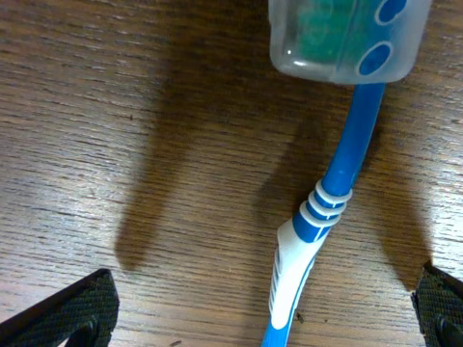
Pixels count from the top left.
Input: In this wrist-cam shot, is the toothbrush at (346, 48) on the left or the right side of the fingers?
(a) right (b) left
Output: (a)
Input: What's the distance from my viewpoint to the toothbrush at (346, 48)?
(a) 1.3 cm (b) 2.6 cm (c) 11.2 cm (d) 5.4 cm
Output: (d)
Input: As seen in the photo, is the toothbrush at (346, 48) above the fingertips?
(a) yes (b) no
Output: (a)
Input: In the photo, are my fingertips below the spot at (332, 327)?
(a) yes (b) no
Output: (b)
